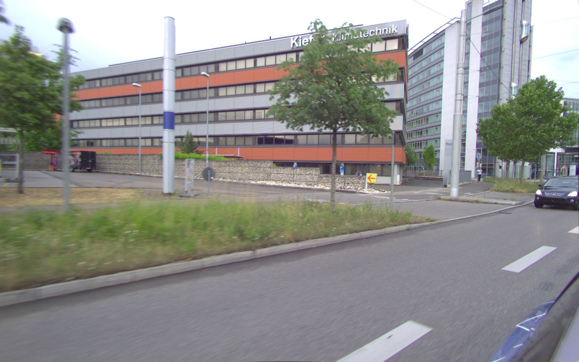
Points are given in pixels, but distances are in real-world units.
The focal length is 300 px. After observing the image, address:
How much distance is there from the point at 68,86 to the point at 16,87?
18.2 feet

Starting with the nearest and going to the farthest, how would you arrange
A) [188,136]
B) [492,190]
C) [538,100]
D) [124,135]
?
[492,190] < [538,100] < [188,136] < [124,135]

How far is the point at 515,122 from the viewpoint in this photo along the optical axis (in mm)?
28724

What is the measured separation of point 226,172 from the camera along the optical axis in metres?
25.8

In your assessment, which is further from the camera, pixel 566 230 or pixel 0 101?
pixel 0 101

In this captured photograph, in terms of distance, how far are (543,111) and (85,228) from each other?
115 feet

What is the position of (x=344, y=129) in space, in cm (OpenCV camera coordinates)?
(212, -167, 1074)

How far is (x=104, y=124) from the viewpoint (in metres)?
61.5

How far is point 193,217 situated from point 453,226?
8022 mm

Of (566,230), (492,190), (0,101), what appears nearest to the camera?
(566,230)

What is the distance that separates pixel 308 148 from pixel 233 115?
1821 cm

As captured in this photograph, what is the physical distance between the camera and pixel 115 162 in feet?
102

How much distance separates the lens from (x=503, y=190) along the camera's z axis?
25590mm

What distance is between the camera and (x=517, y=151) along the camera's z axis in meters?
30.9

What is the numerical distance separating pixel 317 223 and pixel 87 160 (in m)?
30.6

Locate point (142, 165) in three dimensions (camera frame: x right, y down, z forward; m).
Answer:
(-14.17, -1.19, 29.58)

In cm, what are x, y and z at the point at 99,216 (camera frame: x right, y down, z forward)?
(-358, 72, 578)

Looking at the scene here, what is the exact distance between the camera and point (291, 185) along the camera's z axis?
2146cm

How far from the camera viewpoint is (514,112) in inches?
1200

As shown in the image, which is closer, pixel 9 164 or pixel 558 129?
pixel 558 129

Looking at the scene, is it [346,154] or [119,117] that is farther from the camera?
[119,117]

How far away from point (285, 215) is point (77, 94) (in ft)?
29.6

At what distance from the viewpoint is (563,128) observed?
1084 inches
